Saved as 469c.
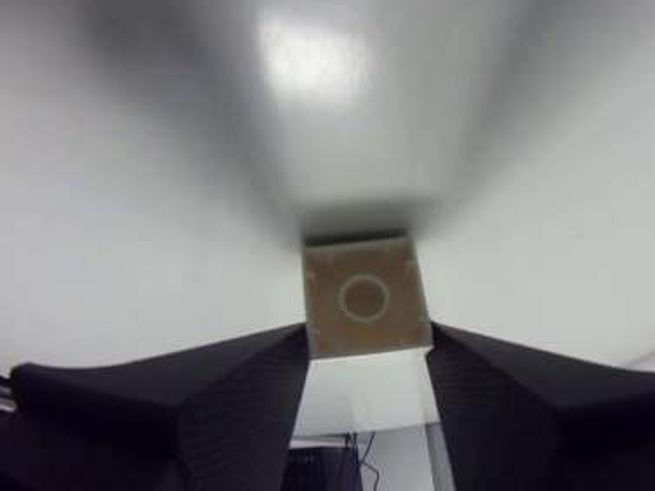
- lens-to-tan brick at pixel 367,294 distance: 9.7 cm
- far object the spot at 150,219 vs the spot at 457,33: the spot at 150,219
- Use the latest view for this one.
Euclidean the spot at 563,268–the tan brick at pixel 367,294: 9.6 cm
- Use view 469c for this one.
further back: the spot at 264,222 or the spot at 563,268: the spot at 563,268
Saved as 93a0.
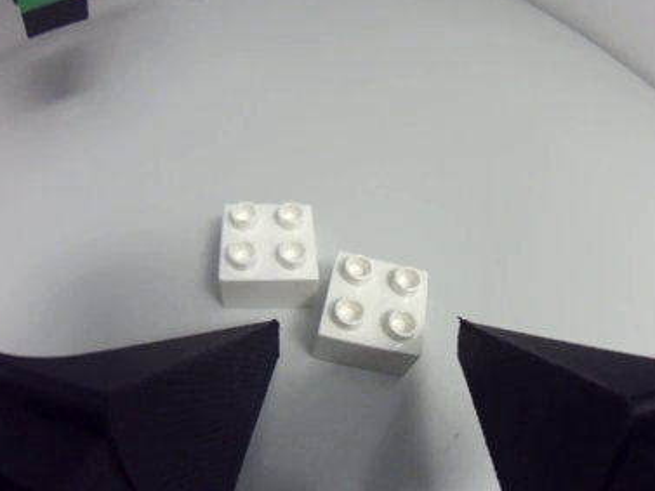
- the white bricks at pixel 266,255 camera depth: 12.7 cm
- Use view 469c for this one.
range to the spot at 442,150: 8.2 cm
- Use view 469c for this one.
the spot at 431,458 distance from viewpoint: 68.3 cm
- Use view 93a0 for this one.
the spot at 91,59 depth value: 22.7 cm
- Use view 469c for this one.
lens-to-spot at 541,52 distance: 5.9 cm
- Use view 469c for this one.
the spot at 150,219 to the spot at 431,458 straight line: 76.7 cm
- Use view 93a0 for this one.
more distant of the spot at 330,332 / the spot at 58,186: the spot at 58,186
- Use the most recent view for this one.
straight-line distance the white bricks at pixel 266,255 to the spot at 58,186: 11.7 cm
